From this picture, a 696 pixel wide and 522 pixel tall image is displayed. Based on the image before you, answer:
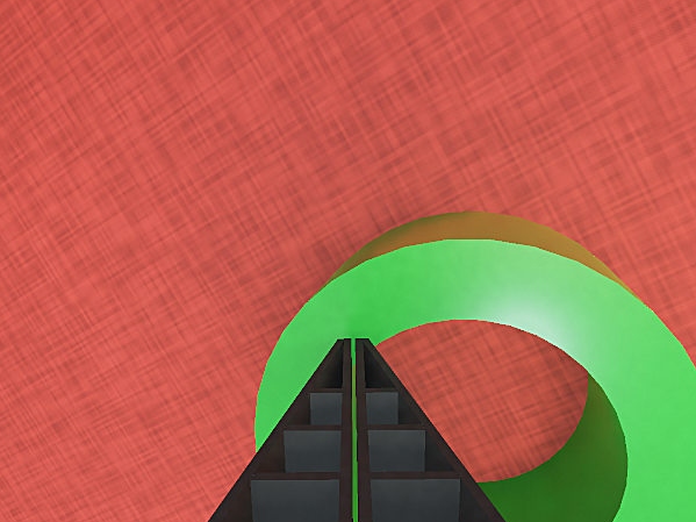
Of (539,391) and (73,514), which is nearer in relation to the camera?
(539,391)

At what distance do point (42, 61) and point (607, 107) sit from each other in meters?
0.187

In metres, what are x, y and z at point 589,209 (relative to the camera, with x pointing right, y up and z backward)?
(0.073, 0.015, -0.171)

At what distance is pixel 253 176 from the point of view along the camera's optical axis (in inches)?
7.49

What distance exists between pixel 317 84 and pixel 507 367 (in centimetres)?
11.1

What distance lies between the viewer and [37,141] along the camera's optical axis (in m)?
0.204

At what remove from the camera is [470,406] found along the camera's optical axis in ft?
0.632

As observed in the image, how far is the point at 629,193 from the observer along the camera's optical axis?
0.168 meters

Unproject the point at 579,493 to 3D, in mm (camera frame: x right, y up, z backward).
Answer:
(67, -67, -163)

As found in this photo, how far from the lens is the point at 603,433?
0.161 metres

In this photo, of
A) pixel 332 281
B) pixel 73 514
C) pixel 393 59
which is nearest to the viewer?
pixel 332 281

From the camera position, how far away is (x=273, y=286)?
198 millimetres

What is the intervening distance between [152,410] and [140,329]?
3.3 centimetres

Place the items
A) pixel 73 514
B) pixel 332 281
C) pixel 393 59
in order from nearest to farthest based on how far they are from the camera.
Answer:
pixel 332 281
pixel 393 59
pixel 73 514

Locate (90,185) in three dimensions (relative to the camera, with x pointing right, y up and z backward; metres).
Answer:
(-0.094, 0.027, -0.204)

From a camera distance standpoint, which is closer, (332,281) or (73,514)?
(332,281)

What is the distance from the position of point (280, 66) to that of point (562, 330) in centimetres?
11.7

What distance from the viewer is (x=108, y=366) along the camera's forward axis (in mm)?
220

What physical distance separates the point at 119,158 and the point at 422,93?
0.108m

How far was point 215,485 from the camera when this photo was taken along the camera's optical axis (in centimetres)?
22.2

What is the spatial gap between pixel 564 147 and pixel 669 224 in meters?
0.039

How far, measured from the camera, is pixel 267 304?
20.0 centimetres

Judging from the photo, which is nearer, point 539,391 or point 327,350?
point 327,350
